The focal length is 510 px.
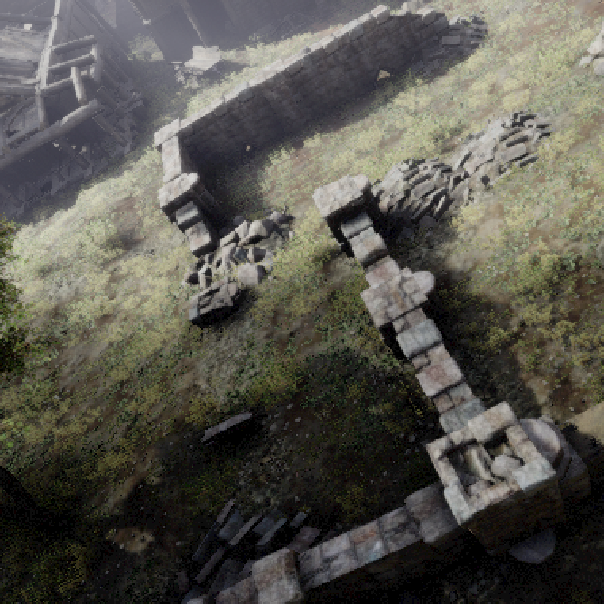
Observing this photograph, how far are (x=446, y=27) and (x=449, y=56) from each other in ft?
4.45

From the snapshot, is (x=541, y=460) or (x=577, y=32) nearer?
(x=541, y=460)

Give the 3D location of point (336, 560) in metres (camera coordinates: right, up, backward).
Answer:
(0.53, -3.84, -7.18)

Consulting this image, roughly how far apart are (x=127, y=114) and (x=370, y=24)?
15.5 meters

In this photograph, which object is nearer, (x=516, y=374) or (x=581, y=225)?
(x=516, y=374)

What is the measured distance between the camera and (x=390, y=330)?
36.9 ft

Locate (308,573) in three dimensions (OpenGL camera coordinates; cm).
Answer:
(11, -403, -724)

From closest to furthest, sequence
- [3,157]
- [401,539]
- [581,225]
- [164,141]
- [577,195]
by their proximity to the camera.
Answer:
[401,539]
[581,225]
[577,195]
[164,141]
[3,157]

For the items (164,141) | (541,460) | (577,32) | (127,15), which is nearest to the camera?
(541,460)

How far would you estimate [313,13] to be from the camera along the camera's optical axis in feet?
112

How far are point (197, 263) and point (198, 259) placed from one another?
0.22 metres

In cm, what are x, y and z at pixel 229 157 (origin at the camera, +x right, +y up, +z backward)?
(-299, 623, -2404)

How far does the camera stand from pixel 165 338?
16.6m

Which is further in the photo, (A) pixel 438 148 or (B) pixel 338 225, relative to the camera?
(A) pixel 438 148

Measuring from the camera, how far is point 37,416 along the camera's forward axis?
675 inches

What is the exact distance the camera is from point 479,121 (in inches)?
680

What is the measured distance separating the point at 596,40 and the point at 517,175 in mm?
6547

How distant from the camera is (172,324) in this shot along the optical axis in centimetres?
1743

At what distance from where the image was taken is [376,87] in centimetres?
2266

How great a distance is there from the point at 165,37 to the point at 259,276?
96.1ft

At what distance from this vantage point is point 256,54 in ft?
109

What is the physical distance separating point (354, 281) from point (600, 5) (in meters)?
13.7

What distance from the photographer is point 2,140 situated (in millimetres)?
28866
